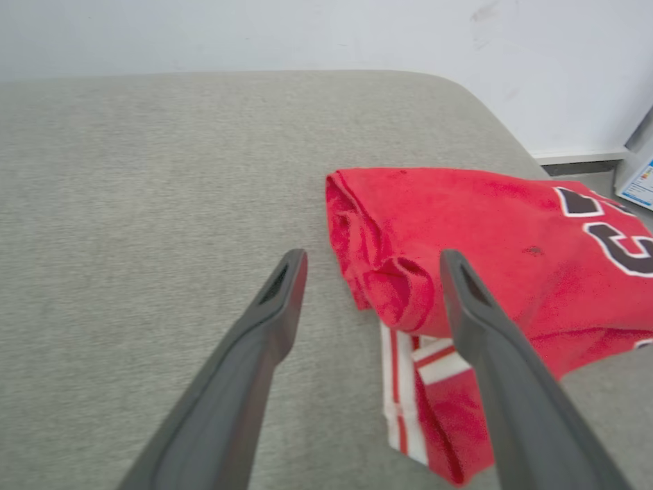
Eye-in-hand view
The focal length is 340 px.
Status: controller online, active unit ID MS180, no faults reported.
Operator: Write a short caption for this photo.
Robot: Gripper reaching toward crumpled red cloth
Operator: What distance is the garment near column 508, row 250 from the camera at?
Robot: 6.5 inches.
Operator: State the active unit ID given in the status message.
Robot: MS180
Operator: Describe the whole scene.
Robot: A crumpled red garment with white stripes and black-and-white lettering or numbering lies on a grey surface with a rounded corner. Two dark gripper fingers reach in from the bottom of the view. A pale wall stands behind, and part of a white object with a blue-marked label shows at the right edge.
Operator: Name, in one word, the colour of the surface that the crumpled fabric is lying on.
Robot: Grey
Operator: Need the farther of the spot at column 20, row 321 and the spot at column 44, row 470 from the camera.
Robot: The spot at column 20, row 321.
Operator: I'd like the distance from the camera to the spot at column 452, row 183.
Robot: 8.0 inches.
